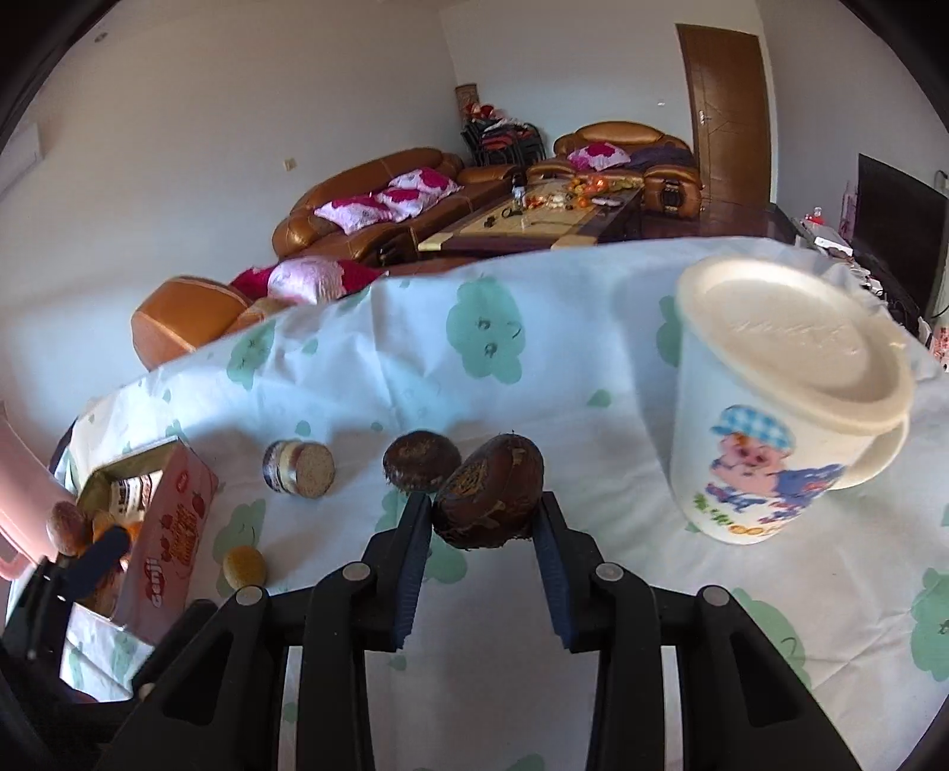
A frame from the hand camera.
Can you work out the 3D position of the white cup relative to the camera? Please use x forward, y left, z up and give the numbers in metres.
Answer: (0.074, -0.078, -0.001)
